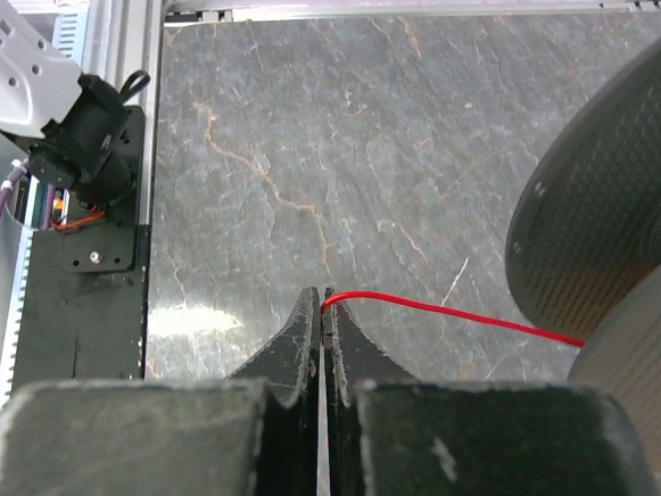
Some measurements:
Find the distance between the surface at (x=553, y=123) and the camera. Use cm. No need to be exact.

Around 55 cm.

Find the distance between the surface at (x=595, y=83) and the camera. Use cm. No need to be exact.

Around 57 cm.

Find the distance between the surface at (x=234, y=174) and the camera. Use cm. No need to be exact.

Around 50 cm.

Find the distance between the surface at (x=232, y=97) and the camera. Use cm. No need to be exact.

Around 53 cm.

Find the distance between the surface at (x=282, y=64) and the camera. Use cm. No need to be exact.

Around 55 cm.

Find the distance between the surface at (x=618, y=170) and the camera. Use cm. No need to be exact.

Around 15 cm.

